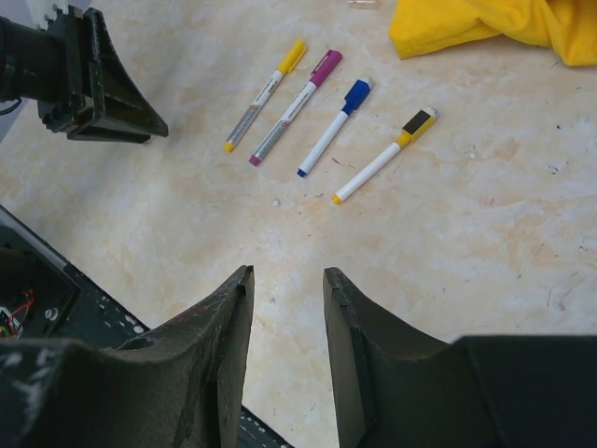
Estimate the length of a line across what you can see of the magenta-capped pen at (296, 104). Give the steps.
Actual size ~ 14.0 cm
Endpoints: (251, 163), (338, 51)
Size in pixels = sqrt((338 - 251)**2 + (163 - 51)**2) = 142 px
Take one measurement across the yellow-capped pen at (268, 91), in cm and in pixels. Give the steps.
Actual size ~ 13.8 cm
Endpoints: (228, 150), (303, 42)
Size in pixels = sqrt((303 - 228)**2 + (150 - 42)**2) = 131 px
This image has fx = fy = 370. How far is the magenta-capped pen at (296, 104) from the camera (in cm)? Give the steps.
Depth = focal length * actual size / size in pixels = 370 * 14.0 / 142 = 36.5 cm
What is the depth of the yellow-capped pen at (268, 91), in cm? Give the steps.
Depth = focal length * actual size / size in pixels = 370 * 13.8 / 131 = 39.0 cm
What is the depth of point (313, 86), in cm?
36.0
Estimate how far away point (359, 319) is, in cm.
9.2
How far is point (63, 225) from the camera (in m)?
0.45
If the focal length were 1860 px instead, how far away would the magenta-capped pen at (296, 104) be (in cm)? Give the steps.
Depth = focal length * actual size / size in pixels = 1860 * 14.0 / 142 = 183.4 cm
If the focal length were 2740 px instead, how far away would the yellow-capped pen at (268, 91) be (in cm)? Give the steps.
Depth = focal length * actual size / size in pixels = 2740 * 13.8 / 131 = 288.6 cm
